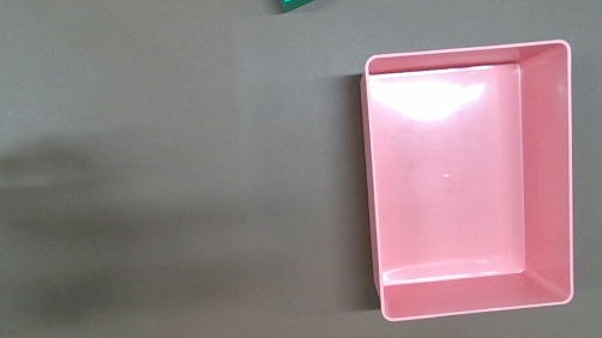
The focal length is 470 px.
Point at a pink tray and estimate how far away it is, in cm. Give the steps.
Pixel: (469, 126)
Endpoints: (368, 188), (571, 174)
Apparent size = √((571 - 368)² + (188 - 174)²) = 203 px
True size ≈ 25.2 cm
Distance from the camera = focal length · true size / apparent size = 470 · 25.2 / 203 = 58.3 cm
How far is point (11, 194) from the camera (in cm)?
64.1
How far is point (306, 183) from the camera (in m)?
0.649
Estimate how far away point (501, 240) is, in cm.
66.4
